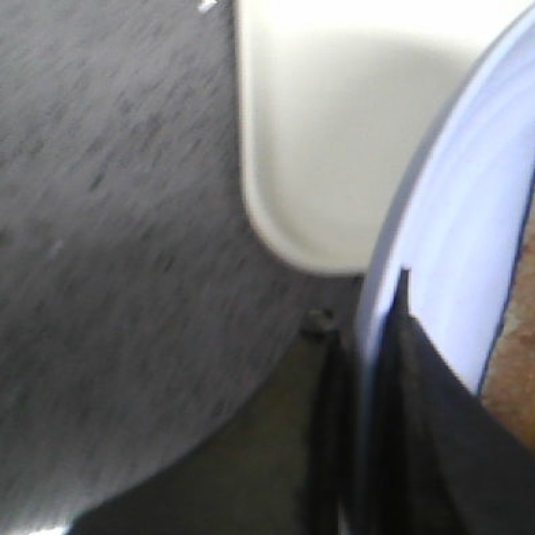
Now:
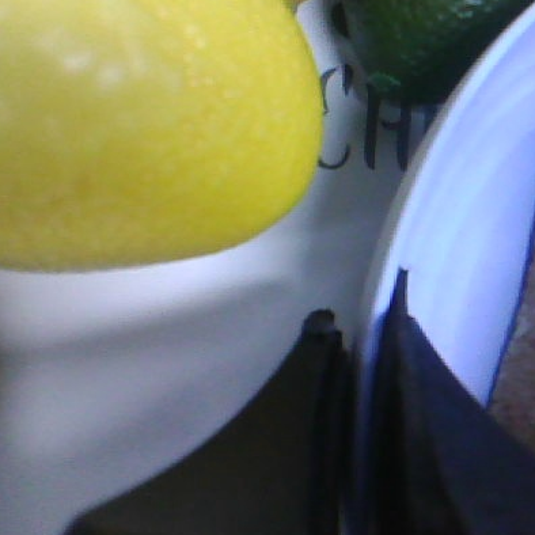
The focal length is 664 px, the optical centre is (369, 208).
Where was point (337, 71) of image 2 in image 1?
out of view
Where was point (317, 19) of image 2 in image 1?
out of view
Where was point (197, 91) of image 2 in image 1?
out of view
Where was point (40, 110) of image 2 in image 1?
out of view
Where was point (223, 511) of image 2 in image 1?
on the gripper
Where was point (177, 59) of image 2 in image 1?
out of view
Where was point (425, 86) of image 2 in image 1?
out of view
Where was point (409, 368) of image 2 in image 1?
on the gripper
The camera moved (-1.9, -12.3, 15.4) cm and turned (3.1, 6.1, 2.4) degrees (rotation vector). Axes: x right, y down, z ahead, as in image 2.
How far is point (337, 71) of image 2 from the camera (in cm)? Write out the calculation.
In image 1: out of view, so can't triangulate
Depth ≈ 18.6 cm
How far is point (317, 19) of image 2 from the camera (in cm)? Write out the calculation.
In image 1: out of view, so can't triangulate
Depth ≈ 18.6 cm
